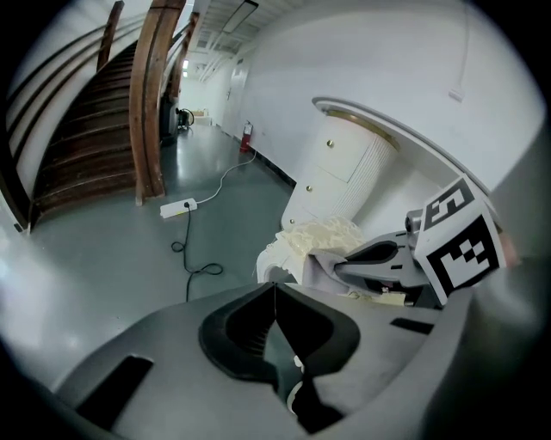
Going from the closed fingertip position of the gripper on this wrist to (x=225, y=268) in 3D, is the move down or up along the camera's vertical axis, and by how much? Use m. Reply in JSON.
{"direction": "down", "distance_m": 0.178}

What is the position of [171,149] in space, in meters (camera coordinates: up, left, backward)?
(0.952, 1.392, -1.361)

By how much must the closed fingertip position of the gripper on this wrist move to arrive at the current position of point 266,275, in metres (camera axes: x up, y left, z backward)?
(-0.115, 0.033, -0.266)

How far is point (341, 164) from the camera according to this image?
0.481m

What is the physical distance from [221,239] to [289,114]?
148.1cm

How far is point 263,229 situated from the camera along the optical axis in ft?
2.738

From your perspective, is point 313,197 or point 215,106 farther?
point 215,106

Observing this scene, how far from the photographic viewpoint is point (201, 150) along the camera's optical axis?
157.5 cm

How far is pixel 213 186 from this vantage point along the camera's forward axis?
1026mm

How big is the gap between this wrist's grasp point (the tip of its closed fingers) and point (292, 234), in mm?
159

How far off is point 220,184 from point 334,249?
3.596 feet

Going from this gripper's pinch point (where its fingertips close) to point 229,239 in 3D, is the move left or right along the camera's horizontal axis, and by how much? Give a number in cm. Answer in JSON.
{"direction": "left", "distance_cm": 26.2}

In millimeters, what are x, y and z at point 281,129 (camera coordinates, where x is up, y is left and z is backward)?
(1094, -77, -1377)

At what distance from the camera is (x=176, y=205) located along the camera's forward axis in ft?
2.361

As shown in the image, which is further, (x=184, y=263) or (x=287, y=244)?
(x=184, y=263)

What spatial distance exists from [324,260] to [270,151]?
171.2 centimetres

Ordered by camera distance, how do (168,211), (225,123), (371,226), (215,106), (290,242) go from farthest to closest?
(215,106), (225,123), (371,226), (168,211), (290,242)

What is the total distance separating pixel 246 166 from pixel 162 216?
3.826ft

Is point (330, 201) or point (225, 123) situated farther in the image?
point (225, 123)

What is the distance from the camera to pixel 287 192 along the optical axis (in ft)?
4.366

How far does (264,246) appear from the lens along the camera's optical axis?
742 mm

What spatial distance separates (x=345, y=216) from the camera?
24.39 inches

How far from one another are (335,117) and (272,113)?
1.430 meters

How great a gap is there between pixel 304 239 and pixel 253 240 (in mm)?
538

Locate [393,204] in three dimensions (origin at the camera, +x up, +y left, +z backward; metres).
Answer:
(0.099, -0.771, -0.674)

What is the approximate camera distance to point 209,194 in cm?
93.8

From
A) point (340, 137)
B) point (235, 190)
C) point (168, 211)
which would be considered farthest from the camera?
point (235, 190)
